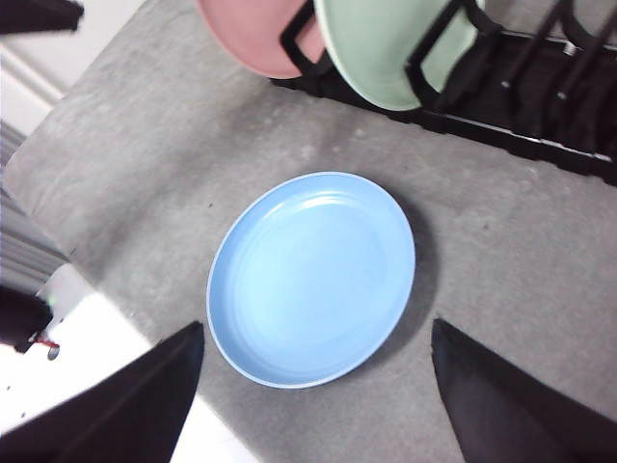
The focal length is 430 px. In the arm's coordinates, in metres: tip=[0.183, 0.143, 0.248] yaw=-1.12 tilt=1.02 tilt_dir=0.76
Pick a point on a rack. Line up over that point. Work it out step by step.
Rack: at (532, 95)
Where the gripper would land: (464, 439)
Error right in the image ≈ 0.107 m
Error up in the image ≈ 0.258 m
Image right, in the arm's axes = (cos(yaw), sin(yaw)) = (cos(-1.12), sin(-1.12)) = (0.436, -0.900)
Image up, in the arm's axes = (-sin(yaw), cos(yaw)) = (0.900, 0.436)
Move = error right × image right + error up × image up = 0.107 × (0.436, -0.900) + 0.258 × (0.900, 0.436) = (0.279, 0.016) m
New position = tip + move = (0.183, 0.143) + (0.279, 0.016) = (0.462, 0.159) m
Distance to move = √(0.279² + 0.016²) = 0.279 m
Lined up before the move (within 0.02 m)? 0.279 ≥ 0.02, so no
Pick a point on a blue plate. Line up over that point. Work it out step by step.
Blue plate: at (311, 272)
Where the gripper would land: (464, 439)
Error right in the image ≈ -0.106 m
Error up in the image ≈ 0.140 m
Image right, in the arm's axes = (cos(yaw), sin(yaw)) = (cos(-1.12), sin(-1.12)) = (0.436, -0.900)
Image up, in the arm's axes = (-sin(yaw), cos(yaw)) = (0.900, 0.436)
Move = error right × image right + error up × image up = -0.106 × (0.436, -0.900) + 0.140 × (0.900, 0.436) = (0.080, 0.156) m
New position = tip + move = (0.183, 0.143) + (0.080, 0.156) = (0.263, 0.299) m
Distance to move = √(0.080² + 0.156²) = 0.175 m
Lined up before the move (within 0.02 m)? 0.175 ≥ 0.02, so no
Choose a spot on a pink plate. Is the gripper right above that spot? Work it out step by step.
Pink plate: at (247, 26)
Where the gripper would land: (464, 439)
Error right in the image ≈ -0.141 m
Error up in the image ≈ 0.406 m
Image right, in the arm's axes = (cos(yaw), sin(yaw)) = (cos(-1.12), sin(-1.12)) = (0.436, -0.900)
Image up, in the arm's axes = (-sin(yaw), cos(yaw)) = (0.900, 0.436)
Move = error right × image right + error up × image up = -0.141 × (0.436, -0.900) + 0.406 × (0.900, 0.436) = (0.304, 0.304) m
New position = tip + move = (0.183, 0.143) + (0.304, 0.304) = (0.487, 0.447) m
Distance to move = √(0.304² + 0.304²) = 0.430 m
Lined up (within 0.02 m)? 0.430 ≥ 0.02, so no
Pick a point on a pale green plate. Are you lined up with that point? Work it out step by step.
Pale green plate: at (371, 36)
Where the gripper would land: (464, 439)
Error right in the image ≈ -0.005 m
Error up in the image ≈ 0.304 m
Image right, in the arm's axes = (cos(yaw), sin(yaw)) = (cos(-1.12), sin(-1.12)) = (0.436, -0.900)
Image up, in the arm's axes = (-sin(yaw), cos(yaw)) = (0.900, 0.436)
Move = error right × image right + error up × image up = -0.005 × (0.436, -0.900) + 0.304 × (0.900, 0.436) = (0.271, 0.137) m
New position = tip + move = (0.183, 0.143) + (0.271, 0.137) = (0.454, 0.280) m
Distance to move = √(0.271² + 0.137²) = 0.304 m
Lined up (within 0.02 m)? 0.304 ≥ 0.02, so no
